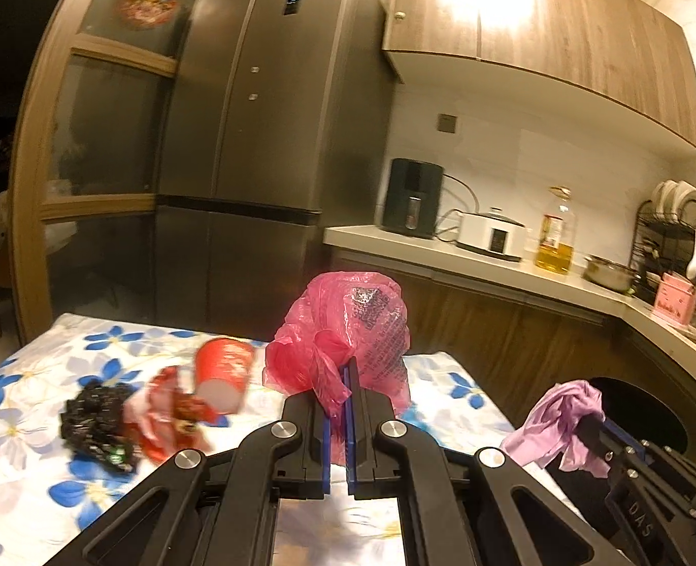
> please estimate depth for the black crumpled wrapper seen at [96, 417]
18.6 cm
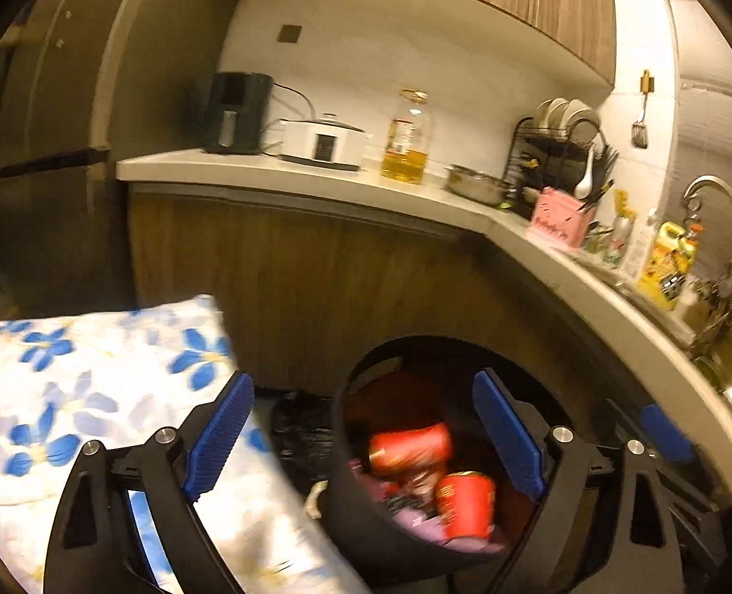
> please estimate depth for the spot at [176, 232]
64.5 cm
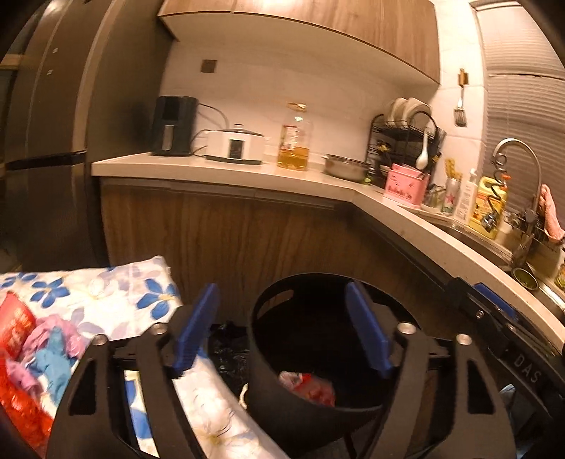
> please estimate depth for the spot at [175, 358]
6.2 cm
